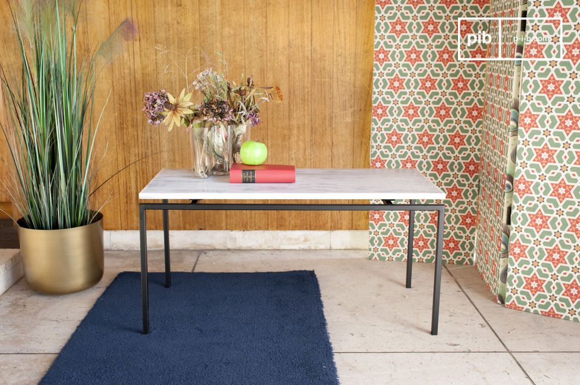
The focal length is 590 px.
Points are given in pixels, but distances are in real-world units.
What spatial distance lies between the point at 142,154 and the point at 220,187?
4.64 feet

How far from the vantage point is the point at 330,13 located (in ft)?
12.6

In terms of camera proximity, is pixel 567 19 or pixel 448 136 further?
pixel 448 136

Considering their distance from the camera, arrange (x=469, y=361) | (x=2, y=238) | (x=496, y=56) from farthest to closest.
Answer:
(x=2, y=238) → (x=496, y=56) → (x=469, y=361)

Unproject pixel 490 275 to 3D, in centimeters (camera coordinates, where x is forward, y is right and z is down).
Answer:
(345, 116, 48)

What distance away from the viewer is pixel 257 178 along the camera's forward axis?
2928mm

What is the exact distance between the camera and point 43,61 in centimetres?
308

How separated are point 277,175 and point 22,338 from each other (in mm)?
1467

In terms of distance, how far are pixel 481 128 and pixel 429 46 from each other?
61 cm

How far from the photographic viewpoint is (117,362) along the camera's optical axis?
2.63m

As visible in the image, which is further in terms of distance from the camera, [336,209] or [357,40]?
[357,40]

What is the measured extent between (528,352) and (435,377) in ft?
1.79

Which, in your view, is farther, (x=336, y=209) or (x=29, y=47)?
(x=29, y=47)

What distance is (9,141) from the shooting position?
12.2 ft

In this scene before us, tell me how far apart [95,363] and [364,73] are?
2.44 metres

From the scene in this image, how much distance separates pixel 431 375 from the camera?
2562 mm

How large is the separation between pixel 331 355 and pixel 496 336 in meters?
0.87

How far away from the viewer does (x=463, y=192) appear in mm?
3803

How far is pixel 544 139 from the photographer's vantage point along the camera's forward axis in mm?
2996

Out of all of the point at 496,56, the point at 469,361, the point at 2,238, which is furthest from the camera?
the point at 2,238

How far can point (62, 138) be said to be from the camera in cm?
322

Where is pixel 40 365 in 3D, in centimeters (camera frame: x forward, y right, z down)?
(262, -110, 77)

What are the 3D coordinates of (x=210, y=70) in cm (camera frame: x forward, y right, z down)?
(304, -41, -62)
